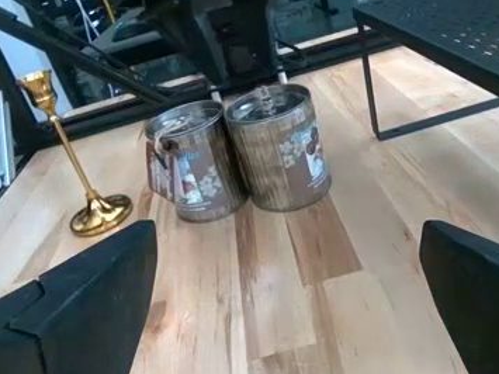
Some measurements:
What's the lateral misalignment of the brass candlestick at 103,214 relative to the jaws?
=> Probably 6.7 inches left.
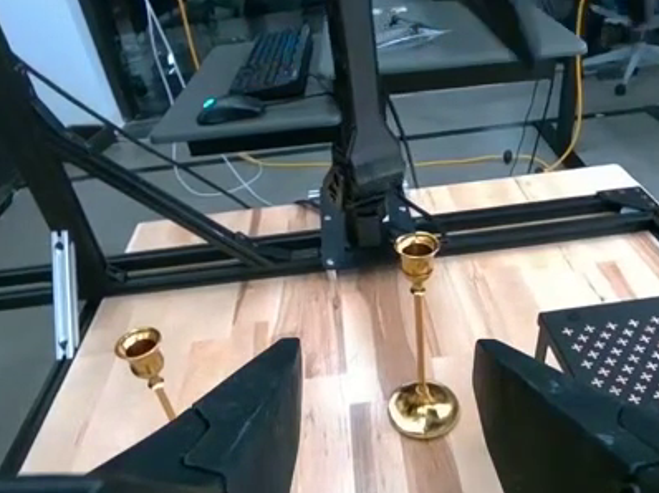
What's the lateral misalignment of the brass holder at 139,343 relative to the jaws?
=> Probably 6.4 inches left.
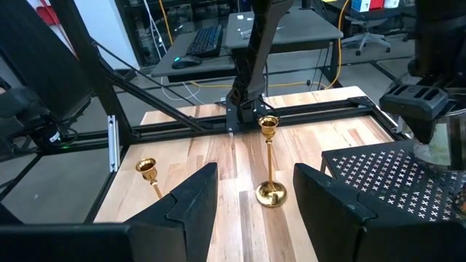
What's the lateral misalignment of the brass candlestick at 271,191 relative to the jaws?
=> Probably 2.4 inches right.
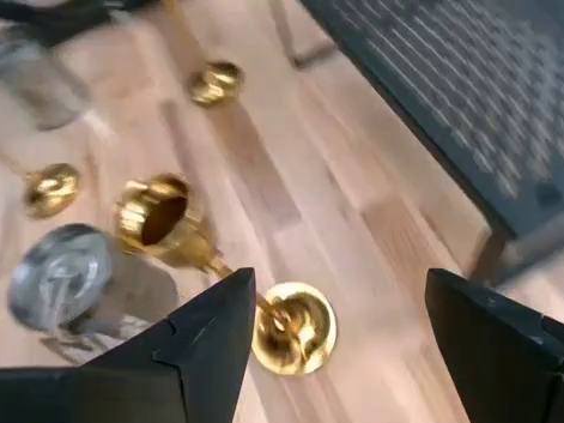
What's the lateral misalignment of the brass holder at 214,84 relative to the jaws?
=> Probably 4.8 inches left.
